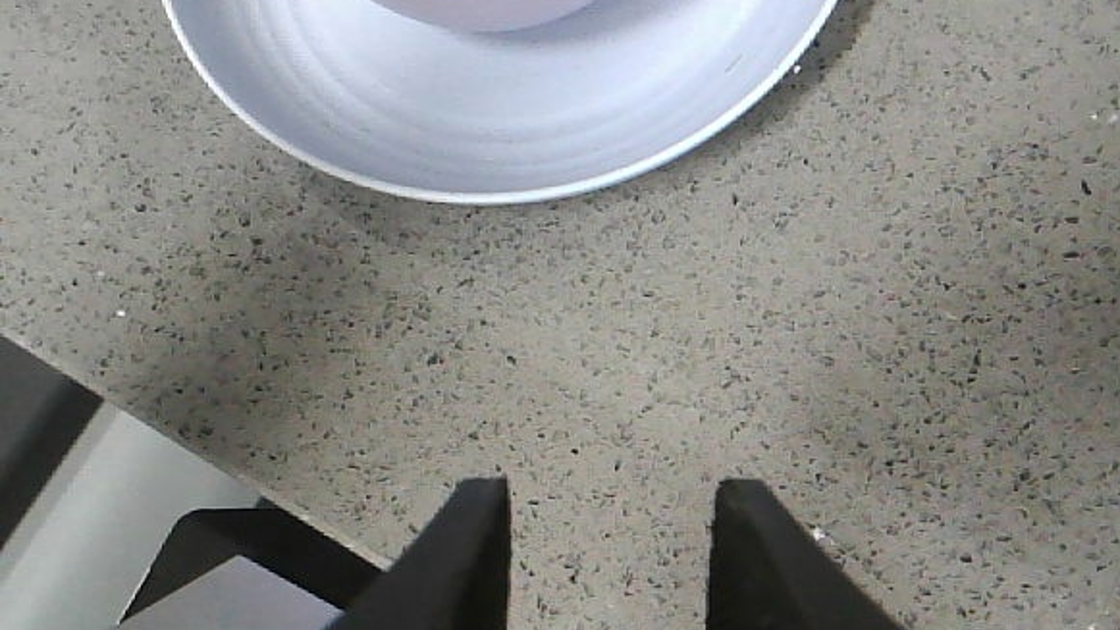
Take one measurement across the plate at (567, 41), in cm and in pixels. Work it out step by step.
Physical size ≈ 18.1 cm
Endpoints: (182, 41), (810, 41)
Apparent size = 810 − 182 = 628 px
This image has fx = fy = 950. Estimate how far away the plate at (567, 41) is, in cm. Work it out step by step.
Distance = focal length × physical size / apparent size = 950 × 18.1 / 628 = 27.4 cm
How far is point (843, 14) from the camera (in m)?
0.301
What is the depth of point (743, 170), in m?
0.287
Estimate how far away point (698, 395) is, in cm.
26.7
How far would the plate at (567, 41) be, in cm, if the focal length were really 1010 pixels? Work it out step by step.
Distance = focal length × physical size / apparent size = 1010 × 18.1 / 628 = 29.1 cm
